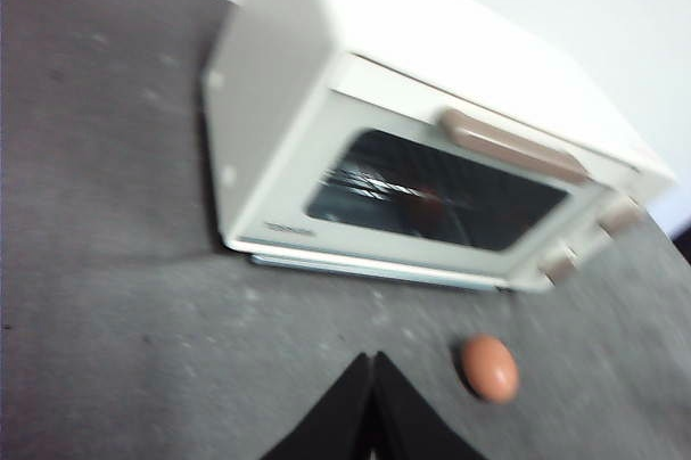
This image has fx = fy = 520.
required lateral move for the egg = right
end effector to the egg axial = 27 cm
